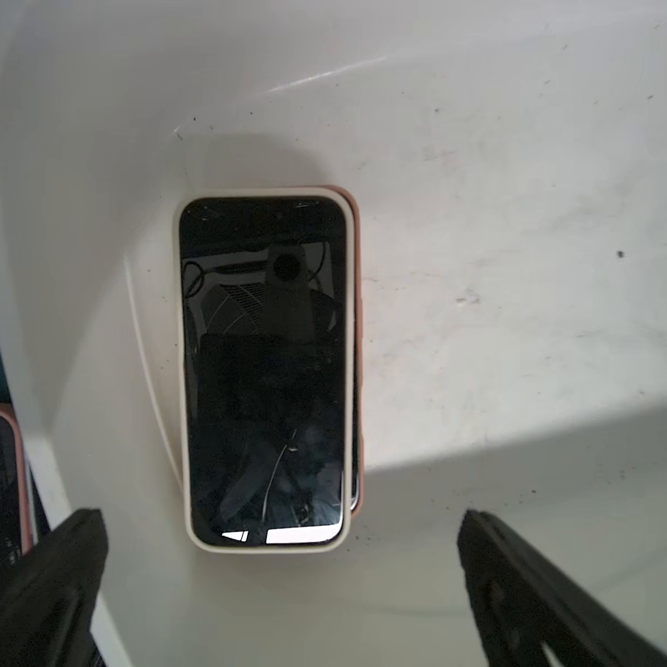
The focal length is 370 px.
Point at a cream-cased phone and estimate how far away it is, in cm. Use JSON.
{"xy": [263, 370], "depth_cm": 15.9}
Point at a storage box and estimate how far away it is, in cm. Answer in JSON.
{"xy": [506, 260], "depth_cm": 19.1}
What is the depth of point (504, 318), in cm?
19.4
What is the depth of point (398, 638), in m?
0.17
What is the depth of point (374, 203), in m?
0.19
